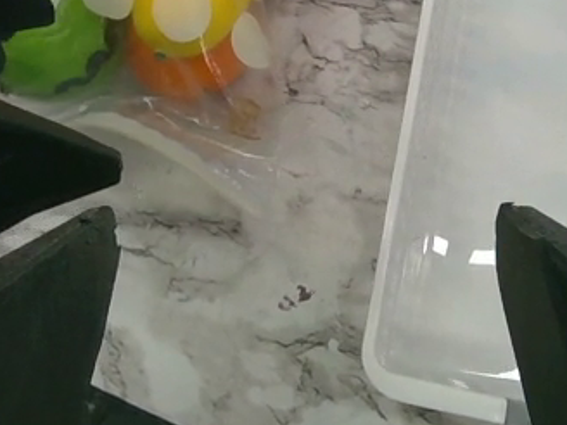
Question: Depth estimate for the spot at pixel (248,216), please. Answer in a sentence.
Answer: The spot at pixel (248,216) sits 0.415 metres from the camera.

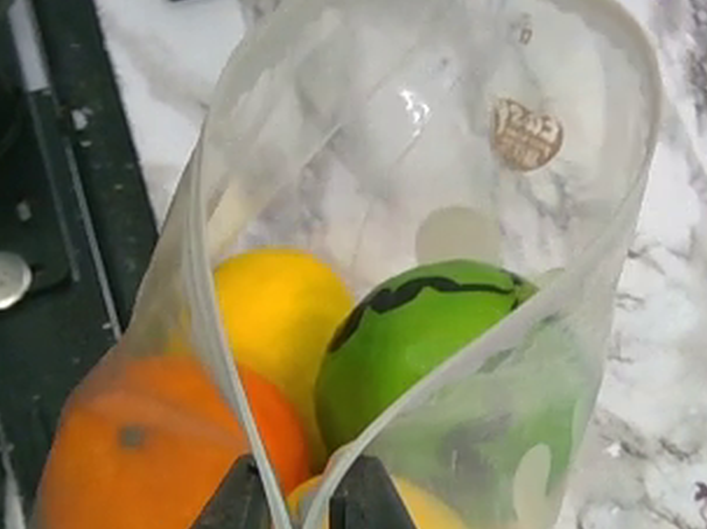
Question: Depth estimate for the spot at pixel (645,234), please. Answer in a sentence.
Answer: The spot at pixel (645,234) sits 0.466 metres from the camera.

